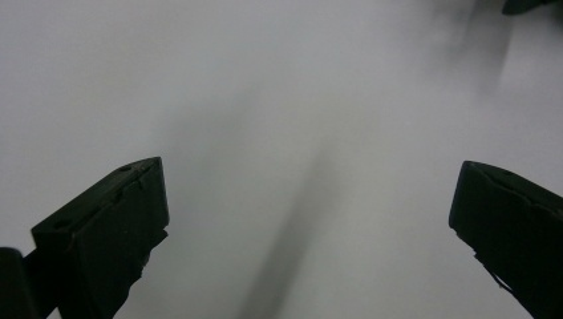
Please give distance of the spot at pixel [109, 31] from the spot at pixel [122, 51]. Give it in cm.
2.4 cm
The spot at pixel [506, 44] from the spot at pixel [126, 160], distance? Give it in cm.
33.1 cm
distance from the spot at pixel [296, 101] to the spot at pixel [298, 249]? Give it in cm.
10.8 cm
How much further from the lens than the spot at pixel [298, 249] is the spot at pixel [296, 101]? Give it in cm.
3.8 cm
